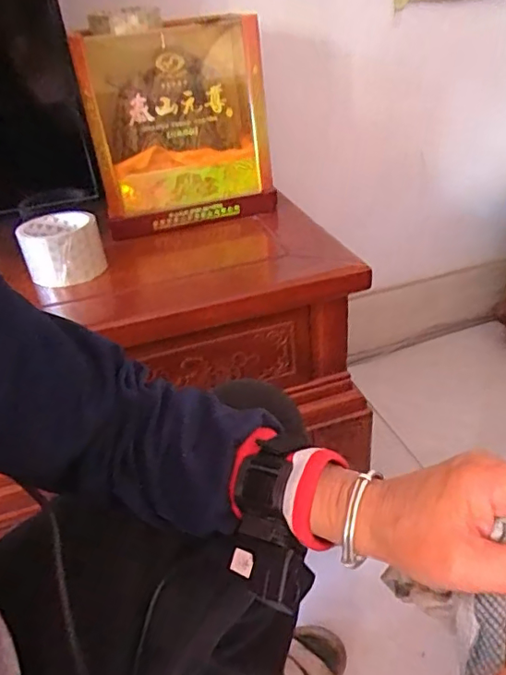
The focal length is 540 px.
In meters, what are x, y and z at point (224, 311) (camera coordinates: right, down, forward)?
(-0.031, -0.028, 0.598)

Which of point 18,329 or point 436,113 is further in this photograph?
point 436,113

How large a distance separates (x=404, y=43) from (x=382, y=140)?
188mm

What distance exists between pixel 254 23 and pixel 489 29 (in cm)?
61.2

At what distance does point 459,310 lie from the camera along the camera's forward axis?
4.287 feet

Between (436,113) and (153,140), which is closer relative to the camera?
(153,140)

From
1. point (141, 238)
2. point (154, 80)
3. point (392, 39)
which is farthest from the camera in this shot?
point (392, 39)

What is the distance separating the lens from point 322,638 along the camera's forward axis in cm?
71.7

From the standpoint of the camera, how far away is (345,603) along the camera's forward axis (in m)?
0.769

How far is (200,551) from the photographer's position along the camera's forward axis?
1.291 ft

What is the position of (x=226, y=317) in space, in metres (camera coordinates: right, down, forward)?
(-0.029, -0.023, 0.609)

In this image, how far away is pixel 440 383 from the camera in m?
1.247

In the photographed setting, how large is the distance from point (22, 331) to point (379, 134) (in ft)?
3.361

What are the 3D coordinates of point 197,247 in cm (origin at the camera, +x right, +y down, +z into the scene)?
(-8.1, -13.2, 79.8)

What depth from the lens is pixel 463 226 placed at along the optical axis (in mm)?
1253

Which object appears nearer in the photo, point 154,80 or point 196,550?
point 196,550

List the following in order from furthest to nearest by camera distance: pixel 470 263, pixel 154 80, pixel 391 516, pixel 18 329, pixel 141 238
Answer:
pixel 470 263 > pixel 141 238 > pixel 154 80 > pixel 18 329 > pixel 391 516

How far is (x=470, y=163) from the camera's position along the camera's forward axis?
3.918 ft

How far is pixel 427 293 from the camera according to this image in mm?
1287

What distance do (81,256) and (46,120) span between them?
2.829ft

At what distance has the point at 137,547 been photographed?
403 millimetres

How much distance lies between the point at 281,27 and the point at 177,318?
25.92 inches

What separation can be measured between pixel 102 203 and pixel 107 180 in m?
0.031
